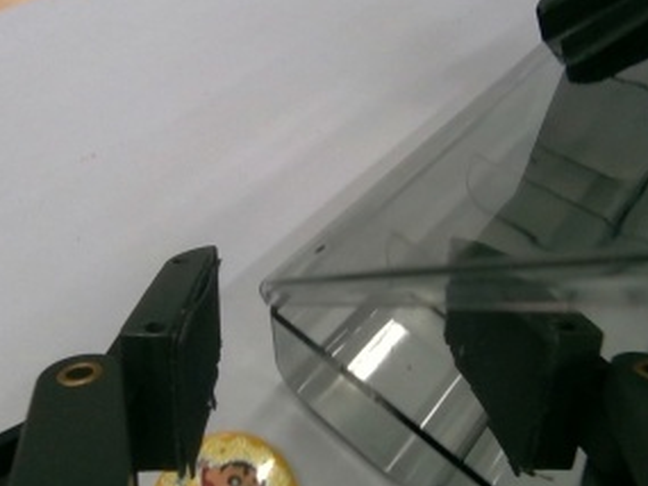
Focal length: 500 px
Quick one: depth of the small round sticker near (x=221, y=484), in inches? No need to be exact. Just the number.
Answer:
6
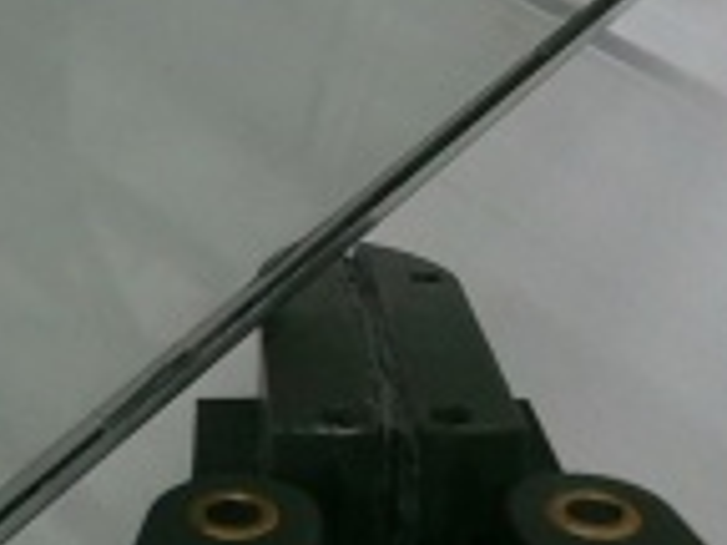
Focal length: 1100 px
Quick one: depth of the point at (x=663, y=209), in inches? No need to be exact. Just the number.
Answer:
5
